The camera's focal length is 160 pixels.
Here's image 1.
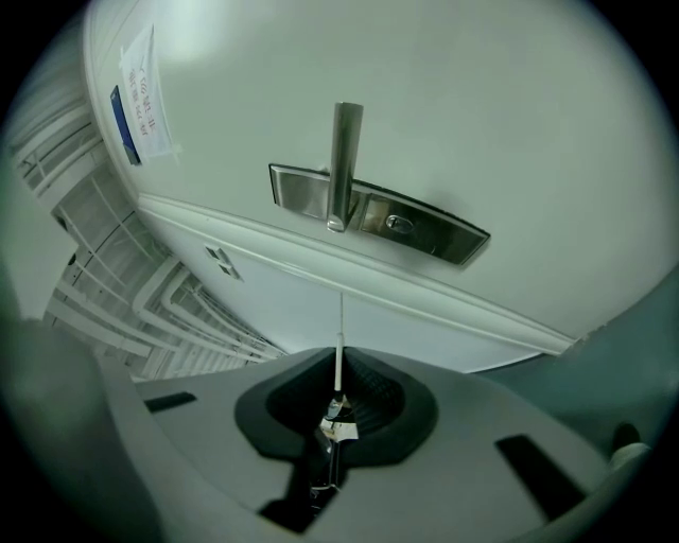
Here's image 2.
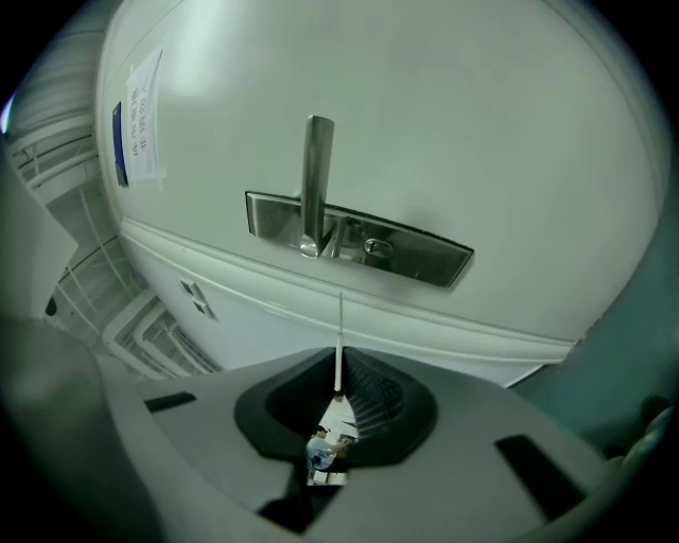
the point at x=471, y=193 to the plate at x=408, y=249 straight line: 9.9 centimetres
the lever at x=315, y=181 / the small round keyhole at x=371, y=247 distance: 10.8 centimetres
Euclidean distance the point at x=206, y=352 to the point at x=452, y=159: 194.4 centimetres
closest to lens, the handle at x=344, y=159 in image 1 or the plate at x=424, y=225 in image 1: The handle
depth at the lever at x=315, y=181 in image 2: 11.7 centimetres
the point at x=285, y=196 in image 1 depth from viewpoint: 22.3 centimetres
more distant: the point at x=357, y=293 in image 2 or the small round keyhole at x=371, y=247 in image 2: The point at x=357, y=293 in image 2
